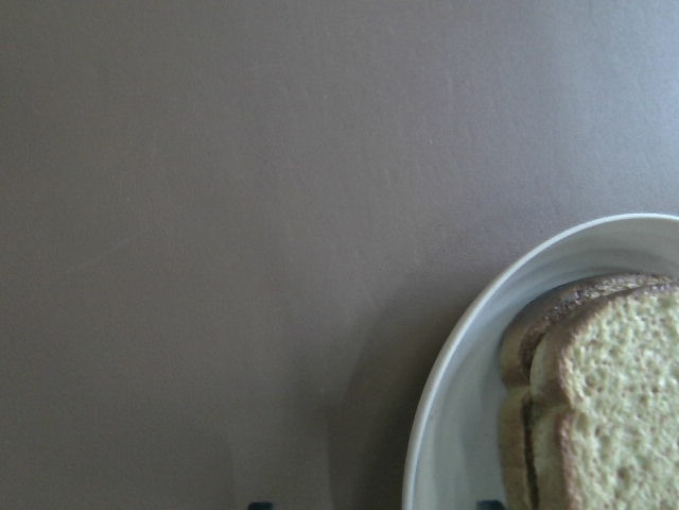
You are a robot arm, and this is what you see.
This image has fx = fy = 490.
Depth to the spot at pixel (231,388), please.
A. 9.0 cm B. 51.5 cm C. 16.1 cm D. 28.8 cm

C

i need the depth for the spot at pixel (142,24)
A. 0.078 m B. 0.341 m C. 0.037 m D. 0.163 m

D

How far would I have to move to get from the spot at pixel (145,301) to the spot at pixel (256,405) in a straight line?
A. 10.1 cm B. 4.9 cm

B

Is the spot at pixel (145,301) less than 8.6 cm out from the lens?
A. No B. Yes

A

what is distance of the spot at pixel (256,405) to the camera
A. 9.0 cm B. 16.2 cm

B

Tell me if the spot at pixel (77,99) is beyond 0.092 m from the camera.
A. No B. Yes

B

